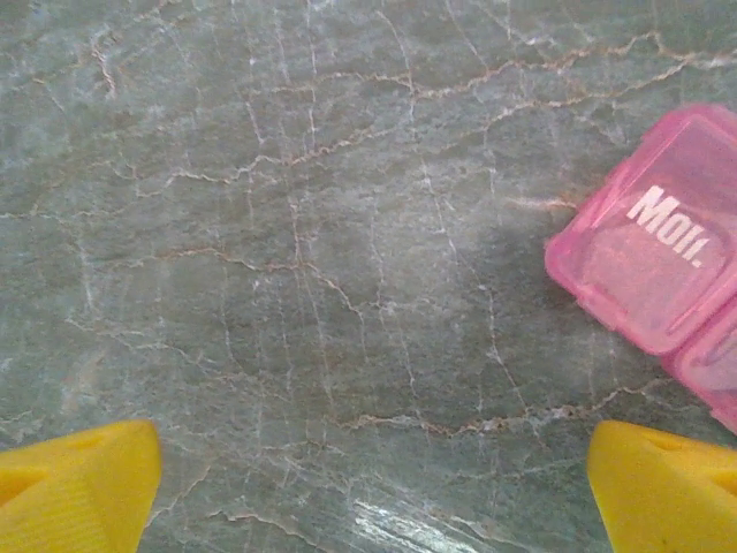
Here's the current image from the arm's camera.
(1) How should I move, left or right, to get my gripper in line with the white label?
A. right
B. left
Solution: A
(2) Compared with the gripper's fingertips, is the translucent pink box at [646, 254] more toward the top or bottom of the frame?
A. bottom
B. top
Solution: B
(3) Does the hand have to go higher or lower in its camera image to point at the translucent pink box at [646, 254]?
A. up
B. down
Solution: A
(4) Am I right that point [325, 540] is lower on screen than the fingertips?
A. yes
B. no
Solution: A
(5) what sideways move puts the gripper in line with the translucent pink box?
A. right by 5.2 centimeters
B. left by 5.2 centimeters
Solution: A
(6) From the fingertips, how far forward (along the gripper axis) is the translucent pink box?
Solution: 0.9 centimeters
